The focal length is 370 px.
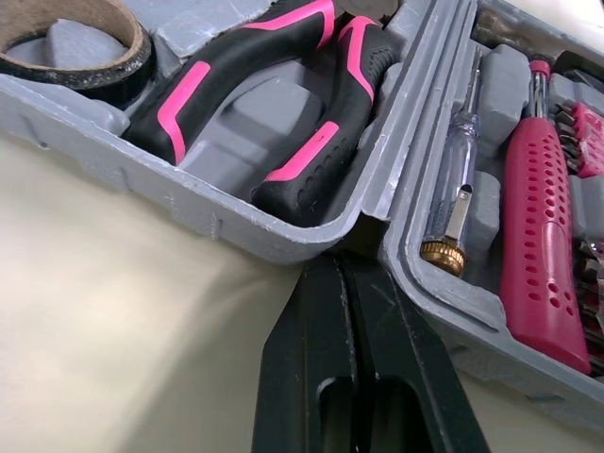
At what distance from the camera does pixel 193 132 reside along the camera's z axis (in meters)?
0.085

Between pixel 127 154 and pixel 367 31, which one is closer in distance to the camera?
pixel 127 154

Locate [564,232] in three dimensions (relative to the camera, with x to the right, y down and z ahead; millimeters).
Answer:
(71, 1, 101)

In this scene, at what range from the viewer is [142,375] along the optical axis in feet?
0.253

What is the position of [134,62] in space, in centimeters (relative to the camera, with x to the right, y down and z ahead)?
(-4.1, -3.9, 8.7)

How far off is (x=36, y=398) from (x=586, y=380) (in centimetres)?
11.0

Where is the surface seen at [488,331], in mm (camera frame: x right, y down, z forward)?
(37, 21, 76)

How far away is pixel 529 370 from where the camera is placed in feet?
0.249

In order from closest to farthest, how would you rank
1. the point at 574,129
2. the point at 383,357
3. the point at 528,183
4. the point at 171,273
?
the point at 383,357 < the point at 171,273 < the point at 528,183 < the point at 574,129

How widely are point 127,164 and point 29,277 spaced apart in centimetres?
3.6

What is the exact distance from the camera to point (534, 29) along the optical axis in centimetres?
17.8

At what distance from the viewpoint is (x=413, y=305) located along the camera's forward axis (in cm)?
6.8

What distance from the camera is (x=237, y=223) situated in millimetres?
75

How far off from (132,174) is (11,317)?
0.039 meters

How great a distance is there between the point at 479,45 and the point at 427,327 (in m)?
0.146

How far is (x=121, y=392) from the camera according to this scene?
75mm

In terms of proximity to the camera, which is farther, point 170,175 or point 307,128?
point 307,128

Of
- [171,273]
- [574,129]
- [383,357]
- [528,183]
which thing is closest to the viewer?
[383,357]

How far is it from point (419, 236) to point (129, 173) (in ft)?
0.206

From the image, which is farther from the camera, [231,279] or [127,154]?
[231,279]

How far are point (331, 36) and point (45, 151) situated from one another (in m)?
0.094

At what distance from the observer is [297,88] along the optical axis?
114mm

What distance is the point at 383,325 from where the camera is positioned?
6.2 cm
